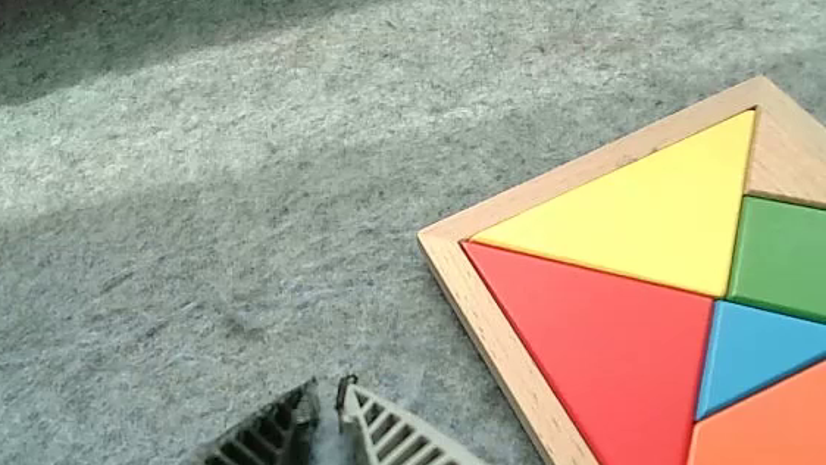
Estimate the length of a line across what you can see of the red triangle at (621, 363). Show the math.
Actual span ≈ 4.5 cm
Edges: (562, 401), (710, 308)
Span in pixels = sqrt((710 - 562)^2 + (401 - 308)^2) = 175 px
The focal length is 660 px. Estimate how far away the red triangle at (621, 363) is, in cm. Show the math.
Distance = focal length * actual span / span in pixels = 660 * 4.5 / 175 = 17.0 cm
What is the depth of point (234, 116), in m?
0.25
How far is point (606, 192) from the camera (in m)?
0.20
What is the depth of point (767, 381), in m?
0.16
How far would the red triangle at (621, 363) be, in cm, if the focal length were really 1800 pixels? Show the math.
Distance = focal length * actual span / span in pixels = 1800 * 4.5 / 175 = 46.3 cm
